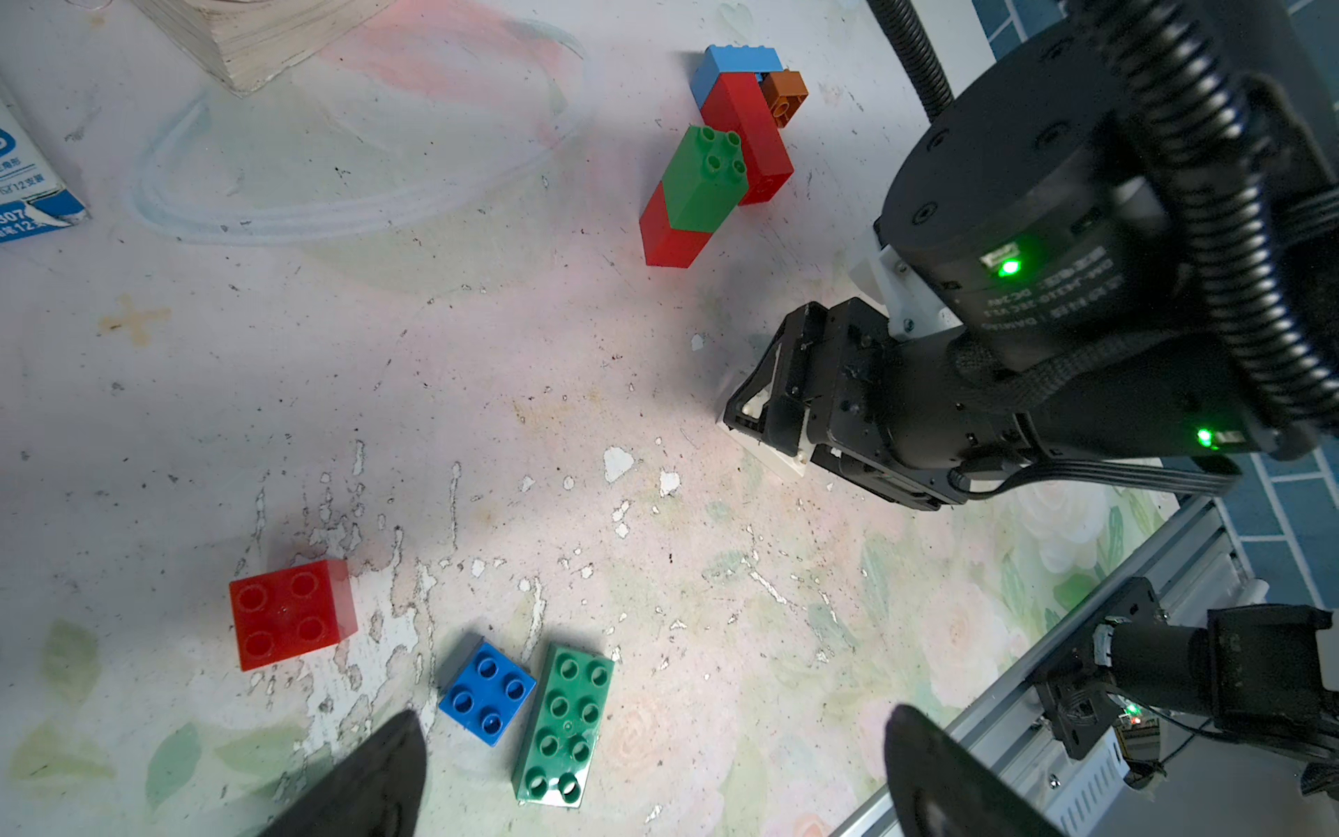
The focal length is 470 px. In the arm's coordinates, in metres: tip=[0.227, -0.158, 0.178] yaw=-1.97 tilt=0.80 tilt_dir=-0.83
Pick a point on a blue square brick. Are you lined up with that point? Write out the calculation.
Blue square brick: at (490, 690)
Spot straight below the gripper: (526, 626)
Offset right in the image ≈ -0.017 m
Offset up in the image ≈ -0.024 m
Image right, in the arm's axes = (cos(yaw), sin(yaw)) = (cos(-1.97), sin(-1.97)) = (-0.389, -0.921)
Image up, in the arm's axes = (-sin(yaw), cos(yaw)) = (0.921, -0.389)
Move = offset right * image right + offset up * image up = -0.017 * (-0.389, -0.921) + (-0.024) * (0.921, -0.389) = (-0.015, 0.025) m
Goal = tip + move = (0.227, -0.158) + (-0.015, 0.025) = (0.212, -0.133) m
Length of the move = sqrt((-0.015)^2 + 0.025^2) = 0.029 m
Lined up (within 0.02 m)? 0.029 >= 0.02, so no
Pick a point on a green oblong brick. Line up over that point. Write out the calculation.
Green oblong brick: at (704, 176)
Spot straight below the gripper: (526, 626)
Offset right in the image ≈ 0.068 m
Offset up in the image ≈ 0.220 m
Image right, in the arm's axes = (cos(yaw), sin(yaw)) = (cos(-1.97), sin(-1.97)) = (-0.389, -0.921)
Image up, in the arm's axes = (-sin(yaw), cos(yaw)) = (0.921, -0.389)
Move = offset right * image right + offset up * image up = 0.068 * (-0.389, -0.921) + 0.220 * (0.921, -0.389) = (0.176, -0.148) m
Goal = tip + move = (0.227, -0.158) + (0.176, -0.148) = (0.403, -0.306) m
Length of the move = sqrt(0.176^2 + (-0.148)^2) = 0.230 m
Lined up to begin with (within 0.02 m)? 0.230 >= 0.02, so no
